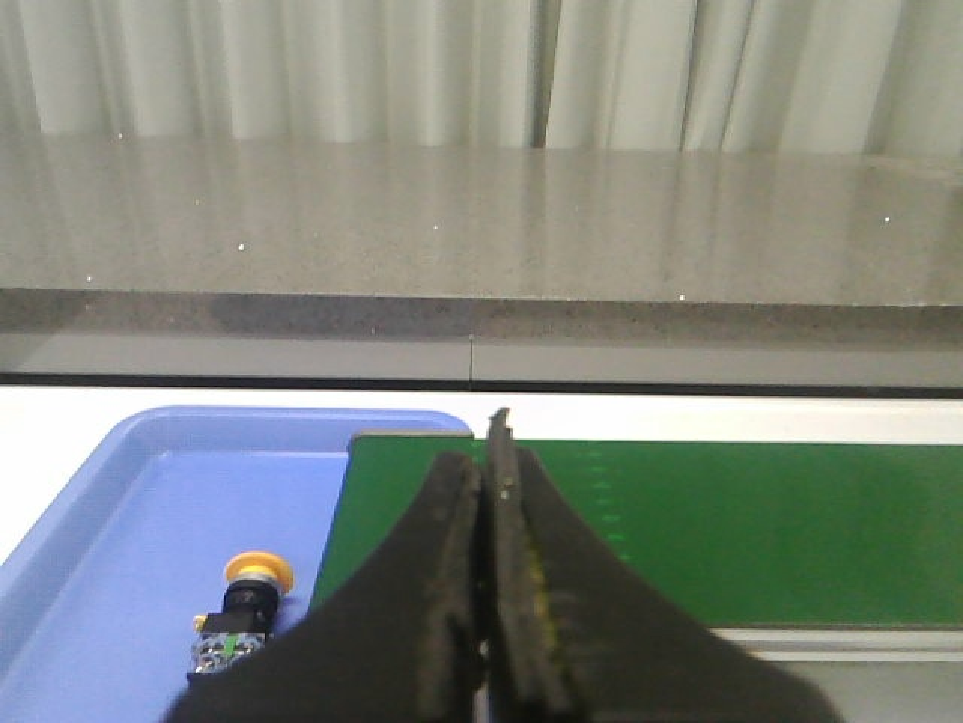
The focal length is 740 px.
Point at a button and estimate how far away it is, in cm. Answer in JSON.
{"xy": [241, 606], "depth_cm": 39.5}
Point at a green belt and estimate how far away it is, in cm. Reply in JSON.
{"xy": [721, 511], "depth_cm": 41.7}
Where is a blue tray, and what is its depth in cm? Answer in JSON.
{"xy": [134, 496], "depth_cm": 51.8}
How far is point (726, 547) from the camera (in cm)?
39.1
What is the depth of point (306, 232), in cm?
74.2
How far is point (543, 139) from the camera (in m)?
1.087
